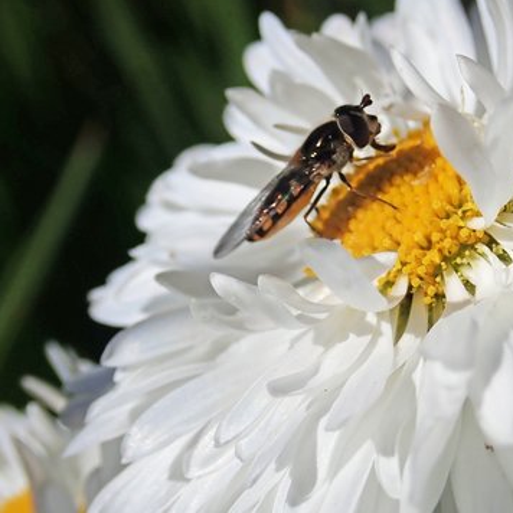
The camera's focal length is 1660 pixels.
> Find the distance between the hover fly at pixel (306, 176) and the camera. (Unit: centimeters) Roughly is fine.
8 cm.
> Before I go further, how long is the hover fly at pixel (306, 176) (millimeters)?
10 mm.
